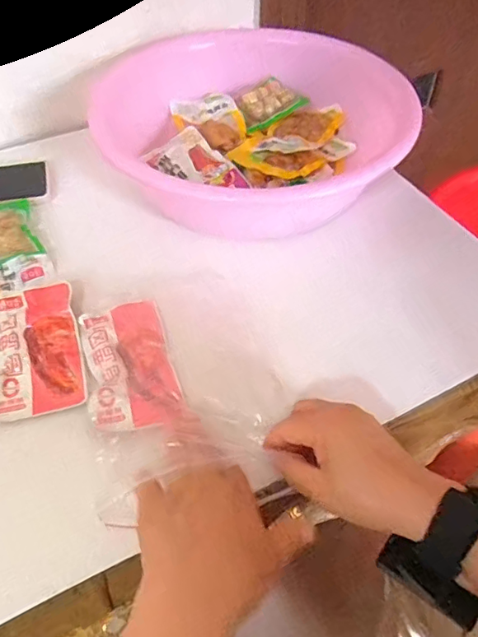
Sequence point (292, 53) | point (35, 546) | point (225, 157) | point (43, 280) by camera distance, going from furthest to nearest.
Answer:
1. point (292, 53)
2. point (225, 157)
3. point (43, 280)
4. point (35, 546)

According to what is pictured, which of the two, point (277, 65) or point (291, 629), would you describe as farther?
point (291, 629)

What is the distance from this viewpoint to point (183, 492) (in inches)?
13.15

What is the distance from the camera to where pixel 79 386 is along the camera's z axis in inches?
17.37

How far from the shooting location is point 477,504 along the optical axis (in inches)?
12.95

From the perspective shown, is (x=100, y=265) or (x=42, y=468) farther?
(x=100, y=265)

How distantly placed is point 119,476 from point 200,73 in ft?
1.69

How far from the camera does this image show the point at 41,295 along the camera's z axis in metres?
0.49

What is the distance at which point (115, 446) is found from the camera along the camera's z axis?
397 mm

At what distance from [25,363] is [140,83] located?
0.36 m

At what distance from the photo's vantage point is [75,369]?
1.485 ft

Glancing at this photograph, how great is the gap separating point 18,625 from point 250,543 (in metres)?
0.18

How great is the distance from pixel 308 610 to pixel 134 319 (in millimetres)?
598

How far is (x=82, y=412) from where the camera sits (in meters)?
0.42

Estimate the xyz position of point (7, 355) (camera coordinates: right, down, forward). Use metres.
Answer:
(-0.208, 0.033, 0.457)

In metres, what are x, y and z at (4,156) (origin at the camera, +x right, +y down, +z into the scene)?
(-0.299, -0.206, 0.648)

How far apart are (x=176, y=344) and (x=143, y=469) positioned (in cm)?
12.7

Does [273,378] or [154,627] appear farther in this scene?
[273,378]

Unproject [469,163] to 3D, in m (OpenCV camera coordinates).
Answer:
(0.638, -0.430, 1.409)

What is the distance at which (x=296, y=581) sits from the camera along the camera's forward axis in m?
0.82

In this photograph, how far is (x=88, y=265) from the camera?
0.53 meters

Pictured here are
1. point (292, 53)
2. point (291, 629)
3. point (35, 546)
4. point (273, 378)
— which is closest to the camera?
point (35, 546)

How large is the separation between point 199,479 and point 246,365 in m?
0.14
